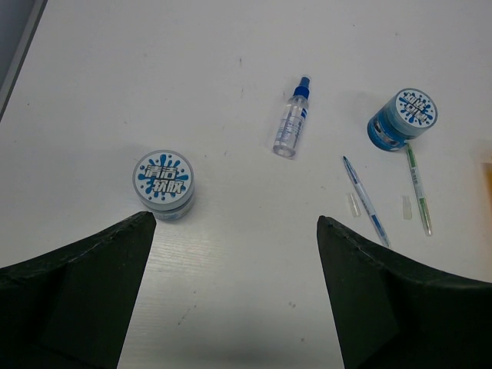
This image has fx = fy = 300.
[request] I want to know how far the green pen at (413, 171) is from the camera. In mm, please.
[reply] 446 millimetres
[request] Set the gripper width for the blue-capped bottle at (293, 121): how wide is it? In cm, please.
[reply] 3.1 centimetres
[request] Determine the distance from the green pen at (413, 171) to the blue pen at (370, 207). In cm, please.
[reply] 9.8 centimetres
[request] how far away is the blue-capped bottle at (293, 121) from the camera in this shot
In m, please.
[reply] 0.410 metres
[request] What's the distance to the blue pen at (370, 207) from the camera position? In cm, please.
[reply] 41.8 centimetres
